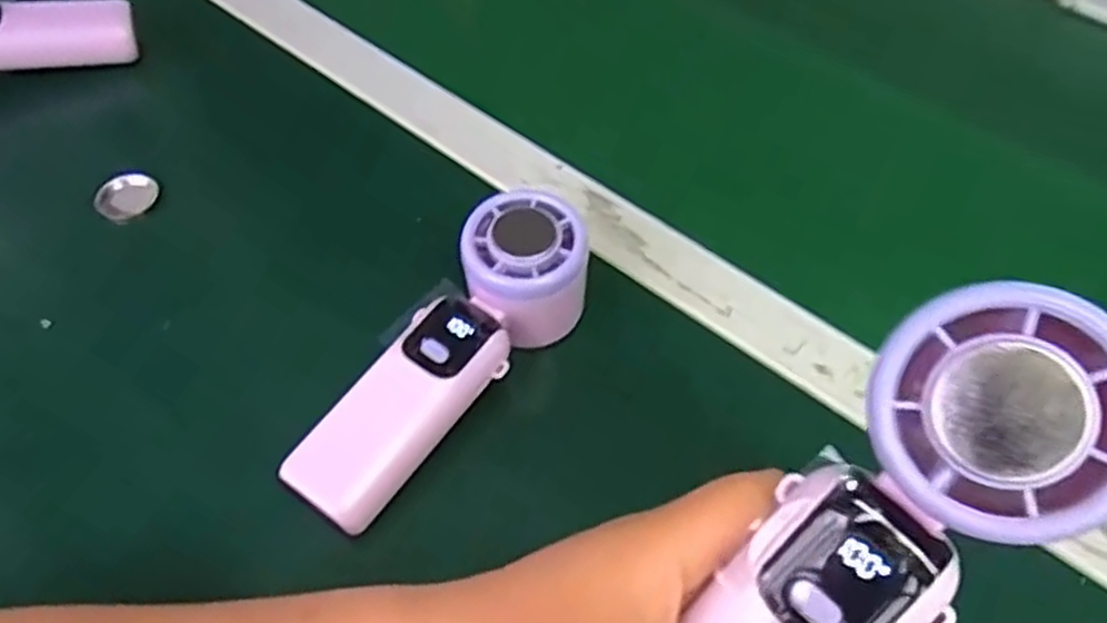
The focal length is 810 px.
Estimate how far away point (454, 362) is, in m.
0.334
